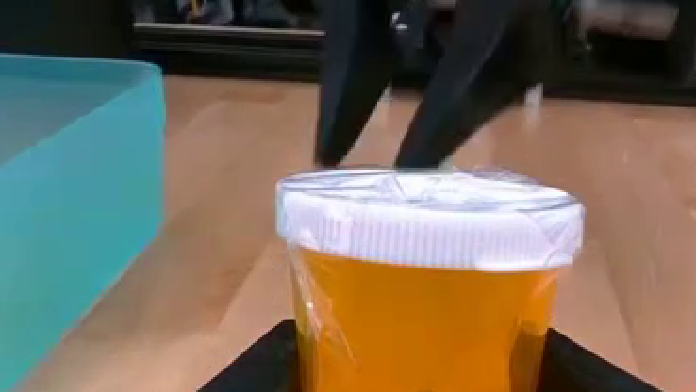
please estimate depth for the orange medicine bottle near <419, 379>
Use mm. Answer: Maybe 81 mm.
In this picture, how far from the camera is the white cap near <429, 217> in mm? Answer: About 77 mm.
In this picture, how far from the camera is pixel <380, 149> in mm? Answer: Somewhere near 373 mm.
